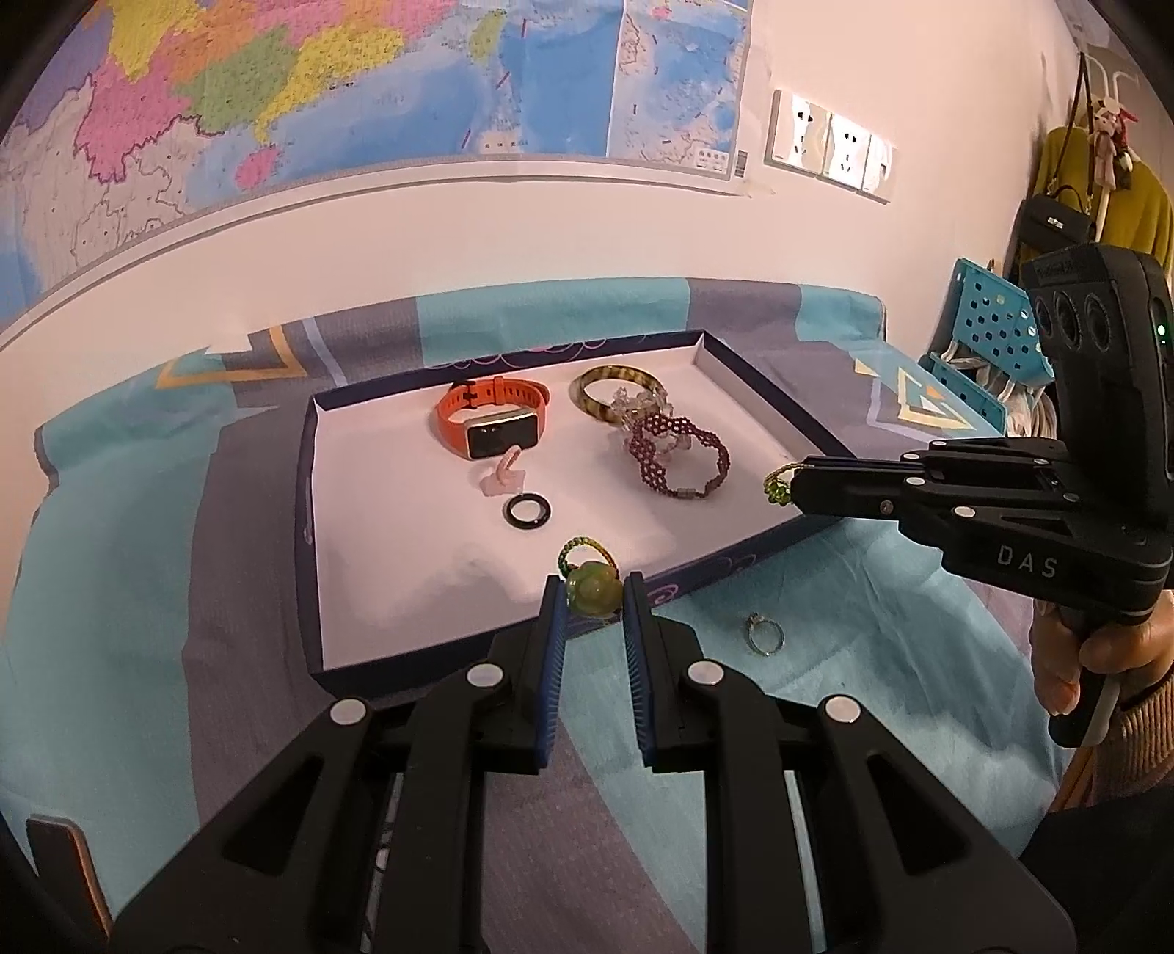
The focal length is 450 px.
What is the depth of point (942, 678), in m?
0.166
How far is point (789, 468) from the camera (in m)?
0.168
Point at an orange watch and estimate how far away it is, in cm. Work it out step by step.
Location: (478, 439)
Opposite edges: (438, 425), (545, 408)
Size in the image = sqrt((545 - 438)^2 + (425 - 408)^2) = 108 px
Physical size: about 6.3 cm
Depth = focal length * physical size / size in the image = 450 * 6.3 / 108 = 26.2 cm
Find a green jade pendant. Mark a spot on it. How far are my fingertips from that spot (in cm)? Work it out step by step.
Where the fingertips would meet: pixel (590, 591), depth: about 13.1 cm
Green jade pendant: pixel (593, 584), depth: about 12.3 cm
Ahead = object depth - fingertip depth = 12.3 - 13.1 = -0.8 cm
Right of the fingertips: about 0.1 cm
Down from the fingertips: about -0.4 cm
Distance = sqrt(ahead^2 + right^2 + down^2) = sqrt((-0.8)^2 + 0.1^2 + (-0.4)^2) = 0.9 cm
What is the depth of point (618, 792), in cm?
13.5
